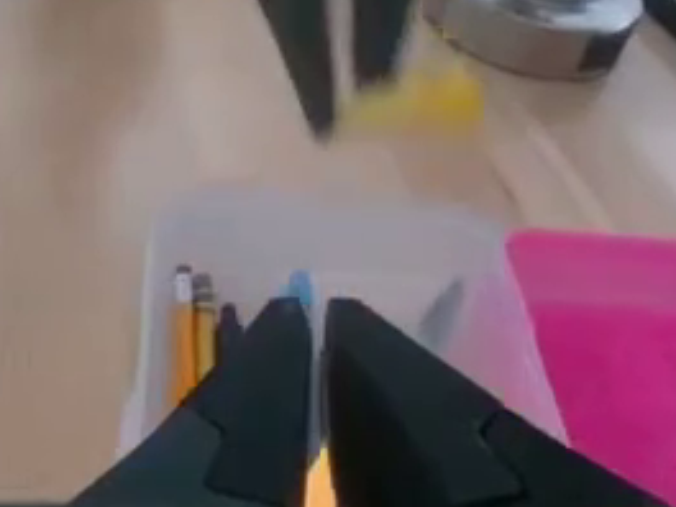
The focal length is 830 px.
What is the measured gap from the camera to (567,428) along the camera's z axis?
0.319m

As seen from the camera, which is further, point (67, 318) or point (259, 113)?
point (259, 113)

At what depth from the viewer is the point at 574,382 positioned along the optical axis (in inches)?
13.24

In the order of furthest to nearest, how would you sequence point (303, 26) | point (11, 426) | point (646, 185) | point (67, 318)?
point (646, 185), point (67, 318), point (11, 426), point (303, 26)

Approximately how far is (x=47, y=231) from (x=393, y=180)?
0.163 metres

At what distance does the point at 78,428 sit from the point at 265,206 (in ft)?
0.390

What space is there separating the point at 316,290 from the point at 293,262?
18 millimetres

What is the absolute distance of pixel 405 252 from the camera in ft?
1.134

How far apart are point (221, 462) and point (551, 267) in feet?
1.014

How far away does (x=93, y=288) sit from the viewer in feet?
1.040

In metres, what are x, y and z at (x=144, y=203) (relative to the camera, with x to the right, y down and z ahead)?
(-0.085, -0.022, 0.355)

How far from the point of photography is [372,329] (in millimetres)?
98

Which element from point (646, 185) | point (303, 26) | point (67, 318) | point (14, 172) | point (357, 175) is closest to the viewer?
point (303, 26)

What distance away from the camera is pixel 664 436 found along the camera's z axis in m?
0.327

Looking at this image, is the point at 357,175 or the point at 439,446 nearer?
the point at 439,446

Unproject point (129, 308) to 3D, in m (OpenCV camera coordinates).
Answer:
(-0.081, 0.021, 0.314)

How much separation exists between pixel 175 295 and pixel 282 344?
23.5cm

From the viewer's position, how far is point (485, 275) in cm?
32.8

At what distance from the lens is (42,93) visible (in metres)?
0.393

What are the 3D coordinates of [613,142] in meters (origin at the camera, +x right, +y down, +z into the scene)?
(0.146, -0.061, 0.464)

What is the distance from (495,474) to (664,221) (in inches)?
15.22

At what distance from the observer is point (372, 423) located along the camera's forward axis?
85 millimetres

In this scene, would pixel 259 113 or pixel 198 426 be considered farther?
pixel 259 113
